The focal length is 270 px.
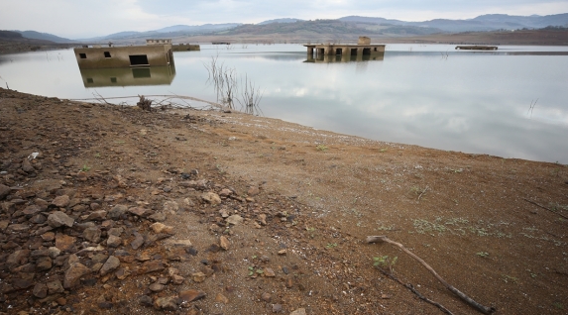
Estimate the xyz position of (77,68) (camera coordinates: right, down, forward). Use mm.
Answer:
(-20890, -8962, 27534)

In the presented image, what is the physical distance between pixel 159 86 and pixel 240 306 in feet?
65.5

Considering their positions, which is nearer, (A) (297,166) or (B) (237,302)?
(B) (237,302)

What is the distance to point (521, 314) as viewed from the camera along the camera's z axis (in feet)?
9.58

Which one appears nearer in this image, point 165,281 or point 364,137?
point 165,281

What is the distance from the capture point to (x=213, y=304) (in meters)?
2.47

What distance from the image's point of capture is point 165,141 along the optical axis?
261 inches

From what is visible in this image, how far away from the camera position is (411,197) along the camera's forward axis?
5.09m

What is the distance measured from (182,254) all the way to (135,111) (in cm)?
824

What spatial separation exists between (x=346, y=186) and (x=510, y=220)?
2676 mm

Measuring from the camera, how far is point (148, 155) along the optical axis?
532 cm

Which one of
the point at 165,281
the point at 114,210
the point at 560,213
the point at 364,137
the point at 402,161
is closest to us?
the point at 165,281

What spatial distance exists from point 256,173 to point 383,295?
3.22 metres

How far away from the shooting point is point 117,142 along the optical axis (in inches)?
219

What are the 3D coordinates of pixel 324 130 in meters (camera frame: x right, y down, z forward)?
(1.80, -1.20, 12.21)

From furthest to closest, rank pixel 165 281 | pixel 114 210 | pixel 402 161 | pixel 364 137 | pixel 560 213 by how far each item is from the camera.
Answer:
pixel 364 137 > pixel 402 161 > pixel 560 213 > pixel 114 210 > pixel 165 281

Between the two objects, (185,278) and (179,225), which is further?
(179,225)

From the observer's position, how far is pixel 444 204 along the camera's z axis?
492 cm

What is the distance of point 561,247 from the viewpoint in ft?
13.0

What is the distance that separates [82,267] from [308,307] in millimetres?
2104

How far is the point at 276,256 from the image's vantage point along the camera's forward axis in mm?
3229

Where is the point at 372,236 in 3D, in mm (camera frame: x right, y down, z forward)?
(1241, 1113, 3841)

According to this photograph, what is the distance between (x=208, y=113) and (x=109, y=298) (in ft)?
37.2
